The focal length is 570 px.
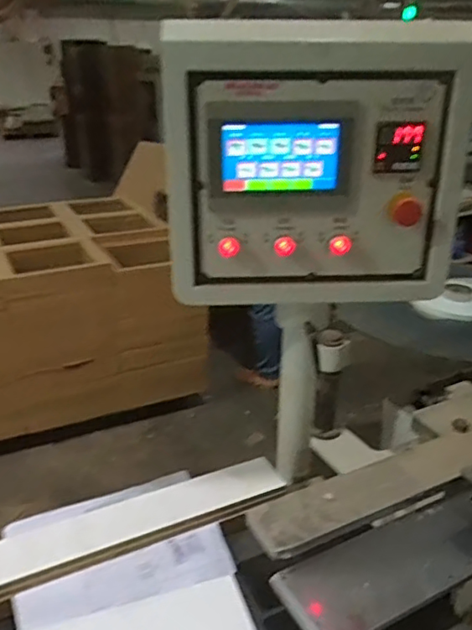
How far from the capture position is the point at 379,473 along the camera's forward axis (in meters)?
0.852

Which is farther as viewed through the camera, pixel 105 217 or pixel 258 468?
pixel 105 217

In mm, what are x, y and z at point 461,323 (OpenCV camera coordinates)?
(564, 21, 1413)

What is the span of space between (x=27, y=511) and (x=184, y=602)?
5.013ft

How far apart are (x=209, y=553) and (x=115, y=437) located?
66.75 inches

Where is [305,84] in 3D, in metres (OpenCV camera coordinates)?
(0.089, -0.295, 0.726)

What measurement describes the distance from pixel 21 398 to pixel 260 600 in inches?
73.09

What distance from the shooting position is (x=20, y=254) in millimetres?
2195

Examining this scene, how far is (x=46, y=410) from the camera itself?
2395 millimetres

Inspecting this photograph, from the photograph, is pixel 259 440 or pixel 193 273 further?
pixel 259 440

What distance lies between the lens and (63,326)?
2.287 metres

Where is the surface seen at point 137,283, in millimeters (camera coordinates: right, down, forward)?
(-396, -128, 2273)

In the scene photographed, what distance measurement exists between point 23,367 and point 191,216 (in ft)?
5.813

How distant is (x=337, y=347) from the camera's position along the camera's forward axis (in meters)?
1.392

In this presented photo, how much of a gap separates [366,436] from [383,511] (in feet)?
5.372

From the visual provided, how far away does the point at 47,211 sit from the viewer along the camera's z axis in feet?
8.896

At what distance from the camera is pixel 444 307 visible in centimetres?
139.9

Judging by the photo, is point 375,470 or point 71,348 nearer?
point 375,470

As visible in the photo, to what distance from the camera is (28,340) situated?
2.284m

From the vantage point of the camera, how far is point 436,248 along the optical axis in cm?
81.1

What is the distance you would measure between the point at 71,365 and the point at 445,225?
1.860m

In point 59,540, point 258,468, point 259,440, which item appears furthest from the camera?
point 259,440

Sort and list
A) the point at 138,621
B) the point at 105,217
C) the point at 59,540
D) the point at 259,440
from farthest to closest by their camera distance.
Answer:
the point at 105,217
the point at 259,440
the point at 59,540
the point at 138,621
